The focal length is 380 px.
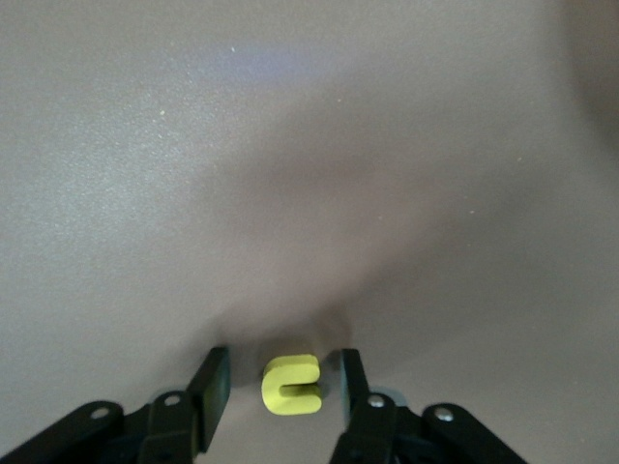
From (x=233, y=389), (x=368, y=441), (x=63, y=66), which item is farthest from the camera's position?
(x=233, y=389)

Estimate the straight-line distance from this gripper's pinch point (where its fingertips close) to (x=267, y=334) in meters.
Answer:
0.020

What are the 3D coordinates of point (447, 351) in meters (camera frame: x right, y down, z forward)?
(0.059, 0.051, 0.161)

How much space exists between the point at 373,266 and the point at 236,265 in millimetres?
55

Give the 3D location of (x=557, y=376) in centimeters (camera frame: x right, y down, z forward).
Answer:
(11.0, 6.4, 16.6)

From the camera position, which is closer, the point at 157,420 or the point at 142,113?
the point at 157,420

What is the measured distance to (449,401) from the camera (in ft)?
0.544

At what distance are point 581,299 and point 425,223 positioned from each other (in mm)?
78

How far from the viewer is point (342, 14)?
0.442 feet

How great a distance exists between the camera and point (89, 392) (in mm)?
158

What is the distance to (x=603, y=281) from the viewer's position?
0.520 feet

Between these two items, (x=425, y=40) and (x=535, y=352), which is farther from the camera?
(x=535, y=352)

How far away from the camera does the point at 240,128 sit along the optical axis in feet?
0.461

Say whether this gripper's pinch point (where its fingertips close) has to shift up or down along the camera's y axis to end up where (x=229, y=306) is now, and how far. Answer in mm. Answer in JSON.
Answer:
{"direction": "up", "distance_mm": 30}

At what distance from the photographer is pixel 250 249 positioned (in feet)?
0.490

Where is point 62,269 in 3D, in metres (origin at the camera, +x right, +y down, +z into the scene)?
(-0.099, 0.014, 0.147)

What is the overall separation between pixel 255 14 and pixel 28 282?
0.446ft

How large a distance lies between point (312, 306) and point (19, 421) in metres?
0.135

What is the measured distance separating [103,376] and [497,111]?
7.58 inches

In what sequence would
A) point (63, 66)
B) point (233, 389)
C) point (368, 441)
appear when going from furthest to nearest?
point (233, 389)
point (63, 66)
point (368, 441)

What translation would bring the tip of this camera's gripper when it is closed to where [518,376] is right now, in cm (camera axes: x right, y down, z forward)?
(10.3, 0.4, 0.1)

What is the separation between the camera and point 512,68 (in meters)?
0.140

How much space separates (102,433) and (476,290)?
141 mm

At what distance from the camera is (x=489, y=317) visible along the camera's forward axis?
159 millimetres

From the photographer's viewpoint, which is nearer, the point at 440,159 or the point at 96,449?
the point at 96,449

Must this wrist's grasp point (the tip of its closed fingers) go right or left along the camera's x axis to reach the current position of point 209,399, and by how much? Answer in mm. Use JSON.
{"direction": "left", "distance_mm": 25}

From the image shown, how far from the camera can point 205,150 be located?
0.464 feet
